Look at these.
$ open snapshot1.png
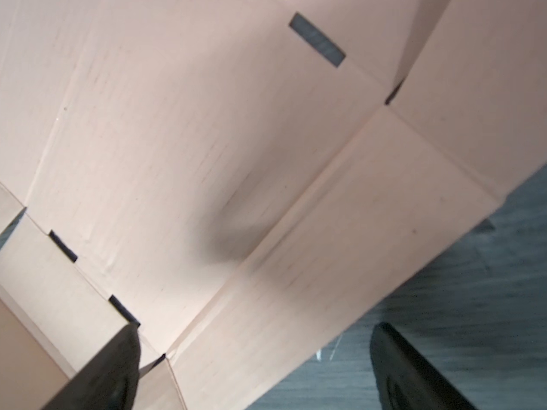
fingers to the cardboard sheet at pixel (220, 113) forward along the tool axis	0.041 m
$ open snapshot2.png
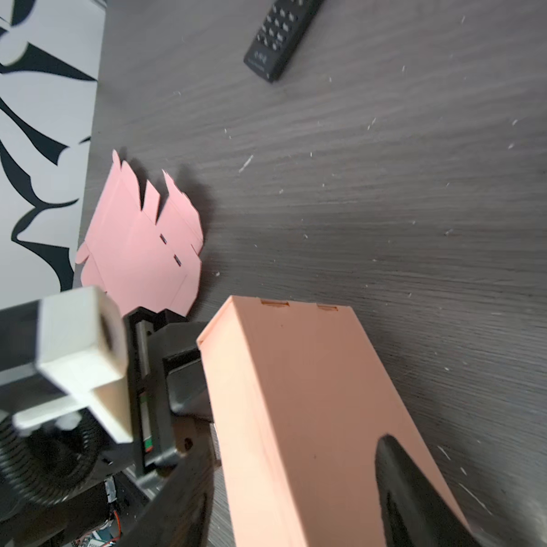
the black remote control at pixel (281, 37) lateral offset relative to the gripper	left by 0.010 m
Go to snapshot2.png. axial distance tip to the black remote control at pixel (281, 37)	0.280 m
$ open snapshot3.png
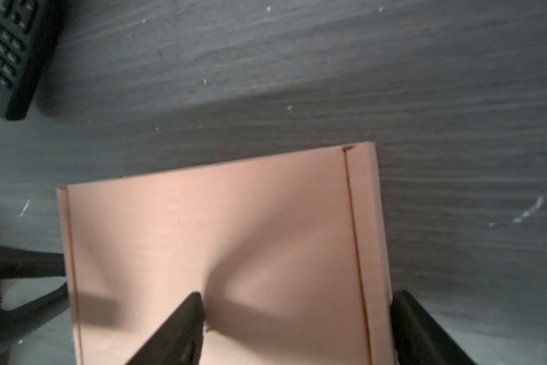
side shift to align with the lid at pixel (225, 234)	left by 0.025 m
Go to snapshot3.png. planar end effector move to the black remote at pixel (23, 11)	left by 0.184 m / up by 0.089 m
